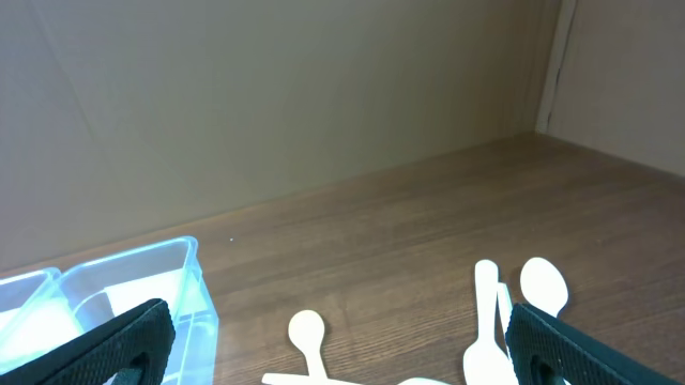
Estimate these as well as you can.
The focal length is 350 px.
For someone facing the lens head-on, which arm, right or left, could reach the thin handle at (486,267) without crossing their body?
left

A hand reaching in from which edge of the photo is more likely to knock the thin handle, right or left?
right

